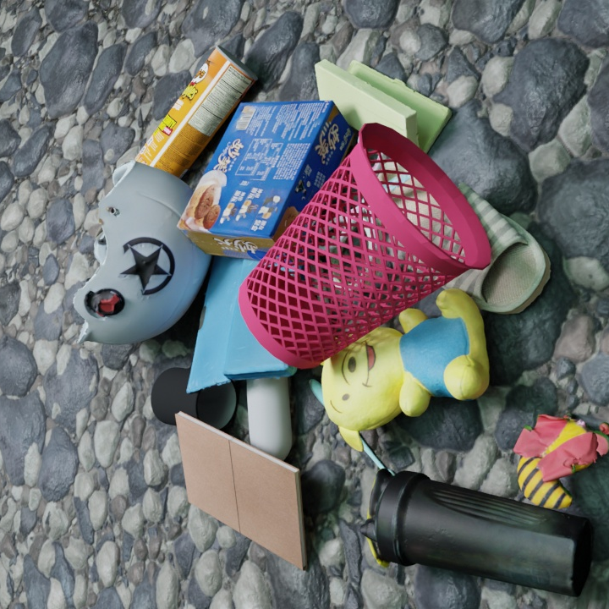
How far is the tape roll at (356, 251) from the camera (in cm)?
95.1
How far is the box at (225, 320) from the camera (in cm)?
98.3
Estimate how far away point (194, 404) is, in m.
1.003
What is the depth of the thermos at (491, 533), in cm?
76.6
